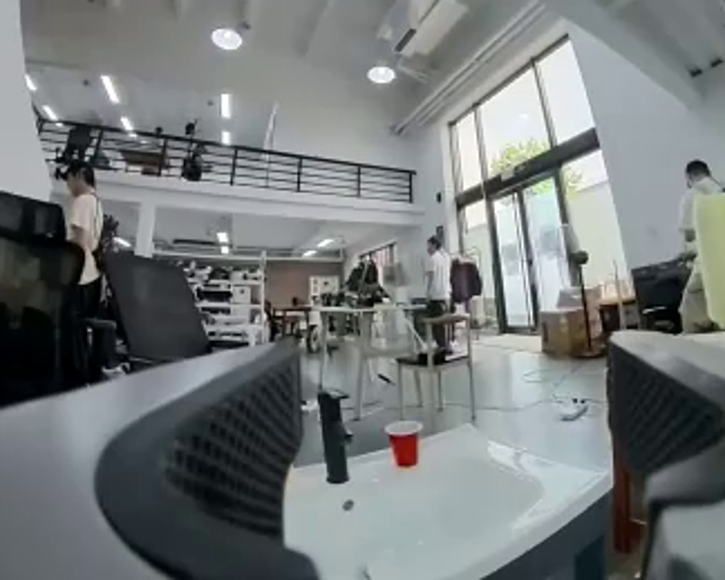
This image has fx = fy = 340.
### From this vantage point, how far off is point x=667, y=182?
2.43 m.

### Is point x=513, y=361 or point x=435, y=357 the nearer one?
Point x=435, y=357.

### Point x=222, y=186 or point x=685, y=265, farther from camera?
Point x=222, y=186.

